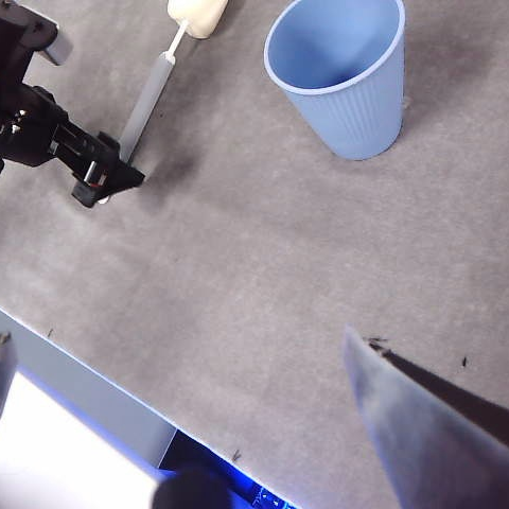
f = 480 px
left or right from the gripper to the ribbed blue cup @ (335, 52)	Right.
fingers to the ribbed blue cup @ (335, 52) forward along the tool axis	10.7 inches.
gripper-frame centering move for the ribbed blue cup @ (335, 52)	4.3 inches right, 3.2 inches up.
